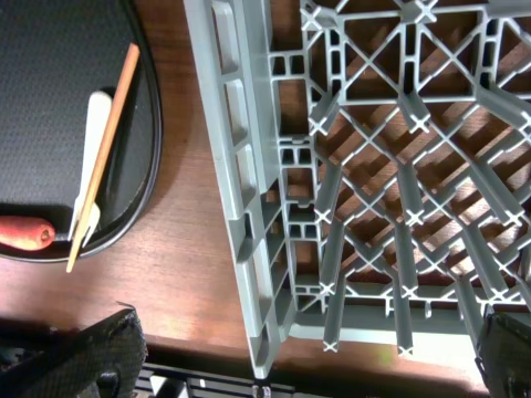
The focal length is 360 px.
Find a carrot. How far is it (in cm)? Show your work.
Position in the image: (23, 232)
Edges: (5, 244), (9, 216)
Size in pixels = sqrt((9 - 5)^2 + (244 - 216)^2) = 28 px
Physical size: about 2.8 cm
Depth = focal length * physical size / size in pixels = 360 * 2.8 / 28 = 36.0 cm
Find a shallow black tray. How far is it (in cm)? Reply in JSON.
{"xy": [43, 45], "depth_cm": 29.1}
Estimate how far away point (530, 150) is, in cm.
26.5
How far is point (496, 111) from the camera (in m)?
0.210
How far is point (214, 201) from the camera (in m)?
0.333
